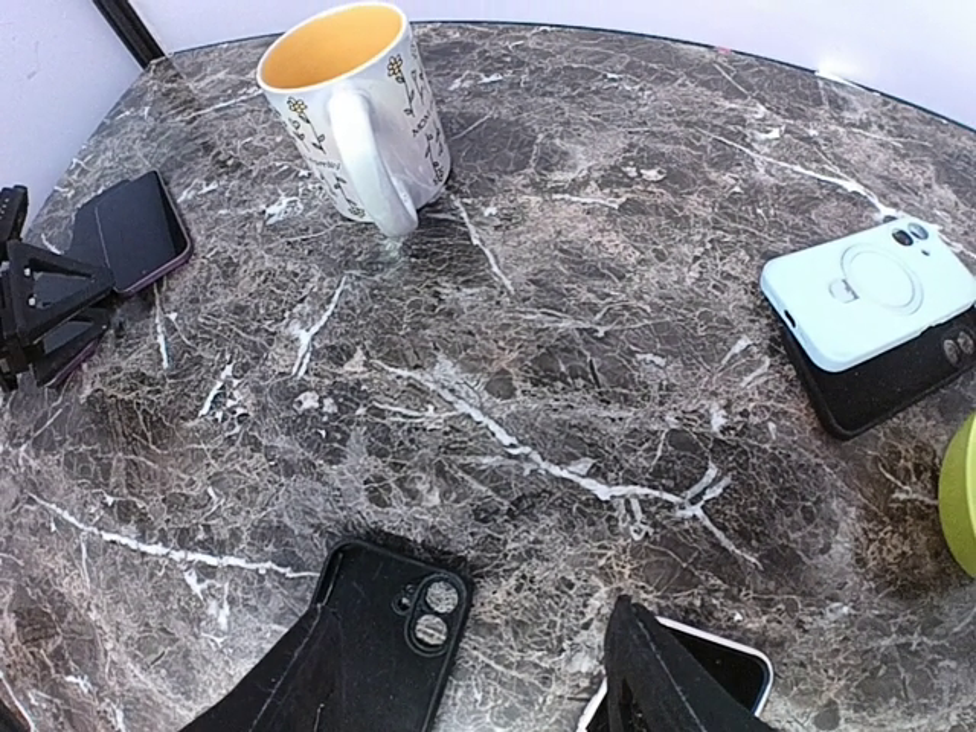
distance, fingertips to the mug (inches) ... 9
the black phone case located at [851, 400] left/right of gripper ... right
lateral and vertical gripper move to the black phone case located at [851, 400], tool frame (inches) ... 8 right, then 1 down
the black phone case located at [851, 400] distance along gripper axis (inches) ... 5
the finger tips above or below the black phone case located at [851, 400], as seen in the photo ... below
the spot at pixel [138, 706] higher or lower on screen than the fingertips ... lower
